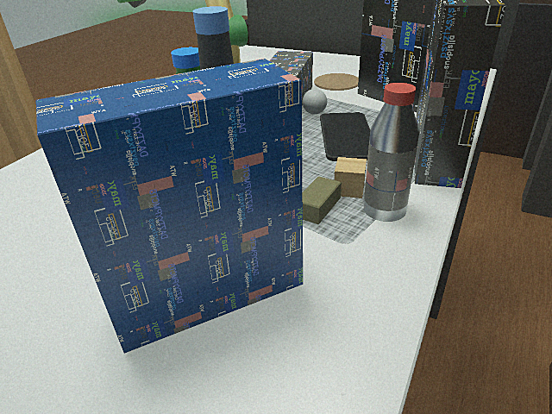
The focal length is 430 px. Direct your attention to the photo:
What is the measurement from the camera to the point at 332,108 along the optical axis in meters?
0.769

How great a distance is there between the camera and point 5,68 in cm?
148.6

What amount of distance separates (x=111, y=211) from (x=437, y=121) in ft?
1.248

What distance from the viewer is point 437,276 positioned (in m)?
0.420

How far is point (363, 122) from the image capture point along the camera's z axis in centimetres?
69.6

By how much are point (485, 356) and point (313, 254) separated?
111.2 centimetres

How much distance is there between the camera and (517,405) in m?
1.172

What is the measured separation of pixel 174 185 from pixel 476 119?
0.363m

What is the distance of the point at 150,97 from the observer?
0.284 metres

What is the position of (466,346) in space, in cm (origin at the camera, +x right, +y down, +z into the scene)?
(59.1, 43.3, 133.4)

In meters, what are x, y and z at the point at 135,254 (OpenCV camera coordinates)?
(-0.103, 0.034, 0.315)

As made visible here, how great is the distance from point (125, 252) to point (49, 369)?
0.133m

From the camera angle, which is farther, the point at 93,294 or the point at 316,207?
the point at 316,207

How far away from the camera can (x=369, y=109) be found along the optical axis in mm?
756

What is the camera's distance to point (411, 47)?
2.280 ft

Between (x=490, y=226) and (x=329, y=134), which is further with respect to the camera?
(x=490, y=226)

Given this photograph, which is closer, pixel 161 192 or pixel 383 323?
pixel 161 192
